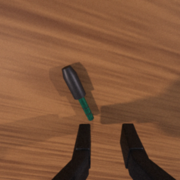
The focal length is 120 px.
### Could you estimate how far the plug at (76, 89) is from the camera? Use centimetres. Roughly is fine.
10 cm from the camera.

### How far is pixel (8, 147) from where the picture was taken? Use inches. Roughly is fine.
Looks like 6 in.

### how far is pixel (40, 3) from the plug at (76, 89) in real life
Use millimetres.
The distance is about 63 mm.

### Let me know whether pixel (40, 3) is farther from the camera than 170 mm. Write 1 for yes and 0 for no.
0

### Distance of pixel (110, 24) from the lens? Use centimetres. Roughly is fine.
It's about 9 cm away.

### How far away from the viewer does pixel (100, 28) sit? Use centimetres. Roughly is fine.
The depth is 9 cm.

